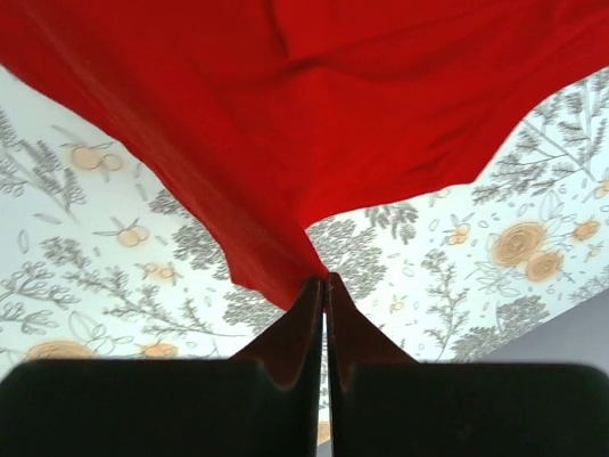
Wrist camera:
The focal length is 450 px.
Input: is the camera less than 15 millimetres away from the surface at (544, 385)
A: Yes
B: No
Output: B: No
Input: If I'm looking through this camera, how far away is the surface at (34, 249)?
A: 227 millimetres
B: 479 millimetres
Output: A: 227 millimetres
Input: For this image, is the surface at (89, 285) less than 500 millimetres away from the camera?
A: No
B: Yes
Output: B: Yes
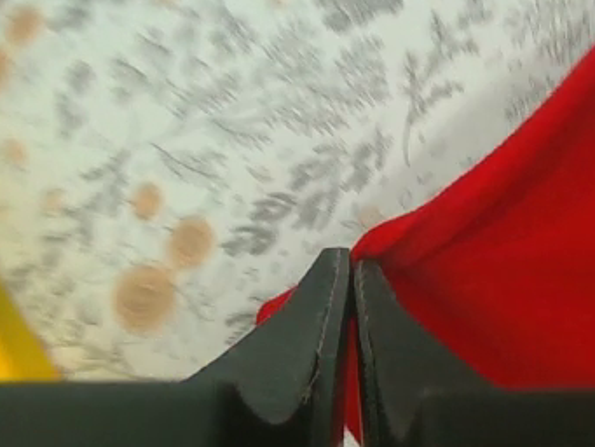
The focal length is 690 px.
Input: is the camera less than 20 millimetres away from the surface at (477, 404)
A: No
B: Yes
Output: A: No
Input: If I'm looking through this camera, how far away is the surface at (112, 192)?
A: 134 millimetres
B: 415 millimetres
C: 235 millimetres
Output: B: 415 millimetres
Input: For this image, is the surface at (341, 34) less than 700 millimetres away from the camera?
A: No
B: Yes
Output: B: Yes
